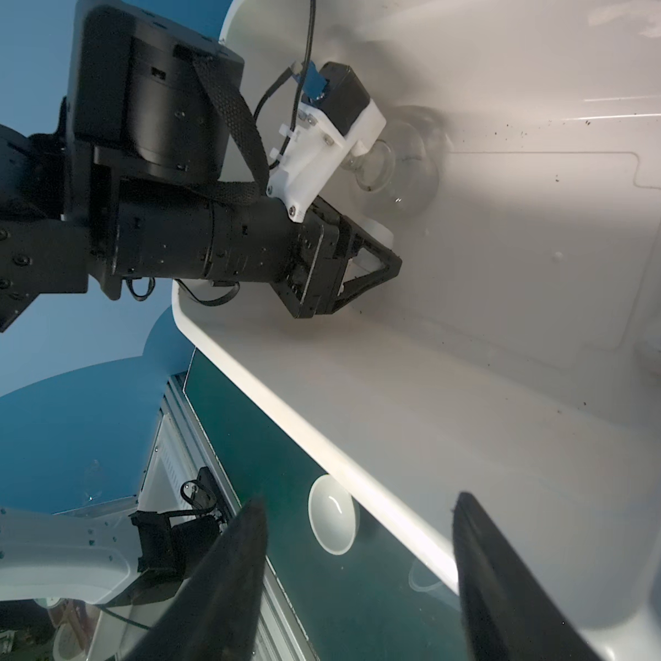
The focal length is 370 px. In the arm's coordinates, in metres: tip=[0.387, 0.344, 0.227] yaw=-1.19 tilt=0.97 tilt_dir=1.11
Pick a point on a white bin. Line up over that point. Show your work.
White bin: at (475, 382)
Going straight down, the gripper lands at: (572, 432)
Gap right in the image ≈ -0.059 m
Gap up in the image ≈ 0.031 m
Image right, in the arm's axes = (cos(yaw), sin(yaw)) = (cos(-1.19), sin(-1.19)) = (0.372, -0.928)
Image up, in the arm's axes = (-sin(yaw), cos(yaw)) = (0.928, 0.372)
Move = gap right × image right + gap up × image up = -0.059 × (0.372, -0.928) + 0.031 × (0.928, 0.372) = (0.007, 0.066) m
New position = tip + move = (0.387, 0.344) + (0.007, 0.066) = (0.394, 0.410) m
Length of the move = √(0.007² + 0.066²) = 0.066 m
Lined up to begin with (within 0.02 m)? 0.066 ≥ 0.02, so no
